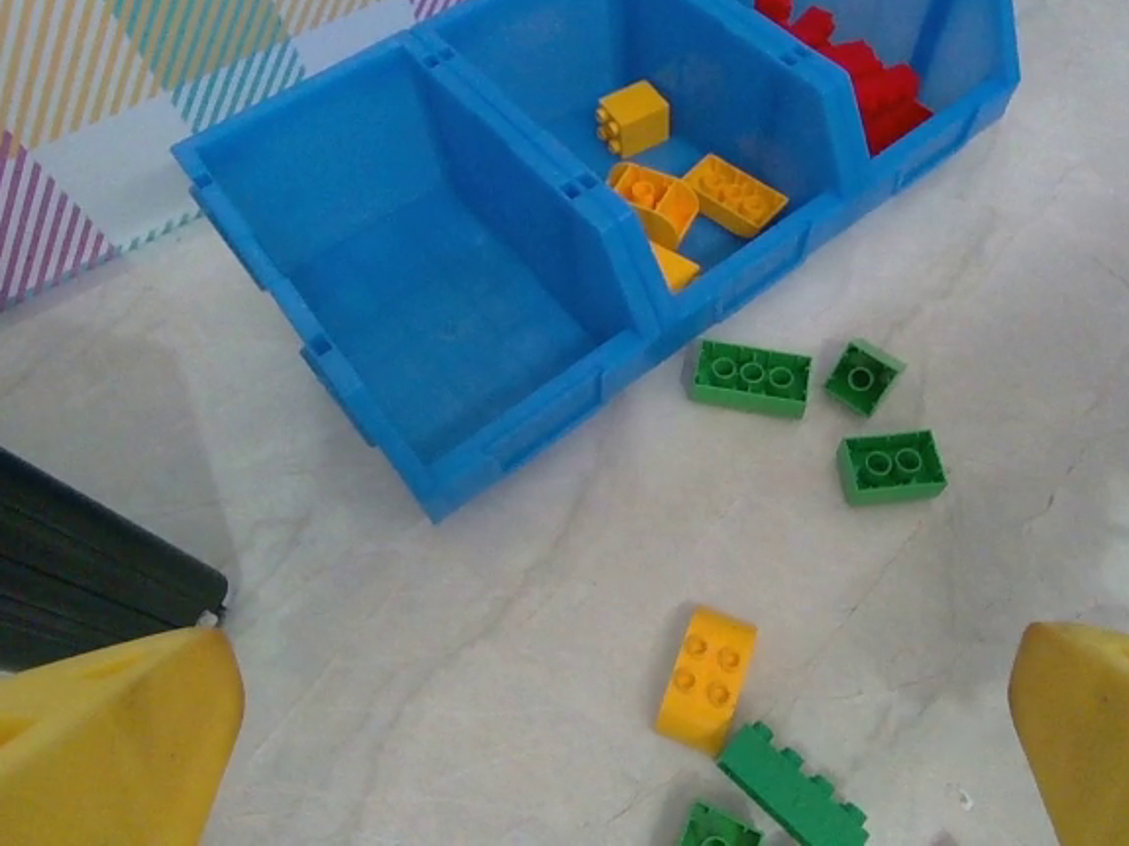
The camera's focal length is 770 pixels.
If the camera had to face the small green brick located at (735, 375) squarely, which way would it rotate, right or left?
Right

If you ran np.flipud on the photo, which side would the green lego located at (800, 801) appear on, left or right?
Right

